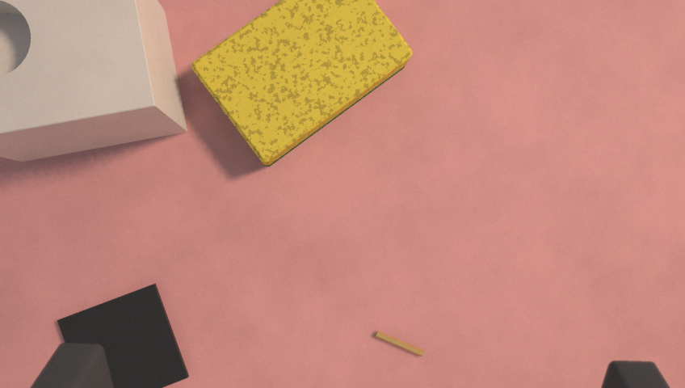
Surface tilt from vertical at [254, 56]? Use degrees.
Roughly 90°
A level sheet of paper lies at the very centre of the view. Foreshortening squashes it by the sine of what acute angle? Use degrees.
Roughly 85°
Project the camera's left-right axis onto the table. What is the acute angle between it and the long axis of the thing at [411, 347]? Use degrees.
Roughly 24°
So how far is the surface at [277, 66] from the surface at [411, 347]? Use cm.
Roughly 19.2 cm
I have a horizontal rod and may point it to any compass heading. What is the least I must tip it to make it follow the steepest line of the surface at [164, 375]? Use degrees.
Roughly 0°
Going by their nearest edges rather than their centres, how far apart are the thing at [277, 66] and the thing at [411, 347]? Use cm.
Roughly 12.4 cm
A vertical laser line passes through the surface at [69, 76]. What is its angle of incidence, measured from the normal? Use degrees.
Roughly 0°
